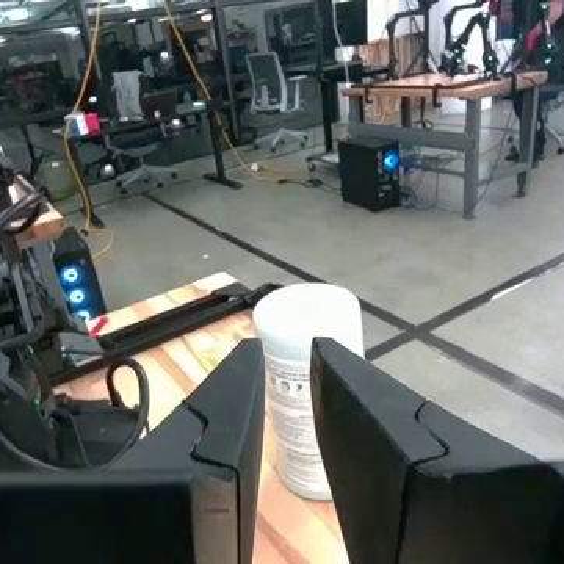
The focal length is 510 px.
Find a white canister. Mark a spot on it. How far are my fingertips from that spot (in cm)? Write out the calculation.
Where the fingertips would meet: at (295, 364), depth ≈ 10.9 cm
White canister: at (306, 312), depth ≈ 49.7 cm
Ahead = object depth − fingertip depth = 49.7 − 10.9 = 38.8 cm
Right of the fingertips ≈ 4.8 cm
Down from the fingertips ≈ 1.6 cm
Distance = √(ahead² + right² + down²) = √(38.8² + 4.8² + 1.6²) = 39.1 cm
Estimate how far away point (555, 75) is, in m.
3.62
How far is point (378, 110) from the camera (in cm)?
392.6
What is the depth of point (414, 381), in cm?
202.7
